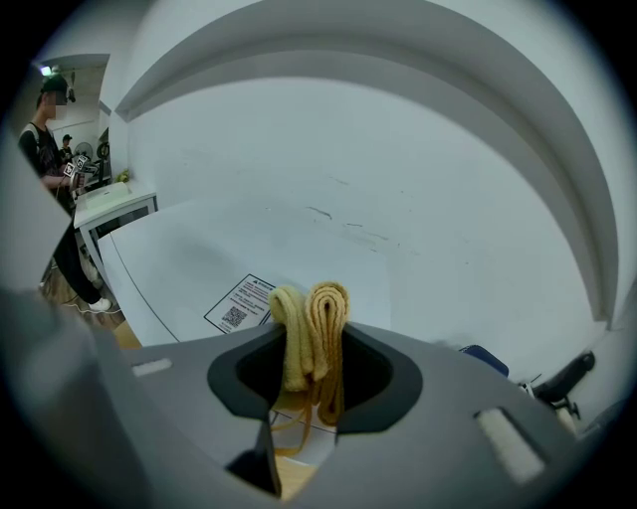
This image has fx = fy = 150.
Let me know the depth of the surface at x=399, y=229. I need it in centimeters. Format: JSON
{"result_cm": 36.7}

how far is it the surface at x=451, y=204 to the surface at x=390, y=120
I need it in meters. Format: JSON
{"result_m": 0.250}

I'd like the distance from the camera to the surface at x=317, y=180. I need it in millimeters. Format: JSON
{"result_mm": 382}

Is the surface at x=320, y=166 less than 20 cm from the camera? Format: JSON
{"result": false}

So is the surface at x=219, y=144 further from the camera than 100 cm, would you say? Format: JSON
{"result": false}

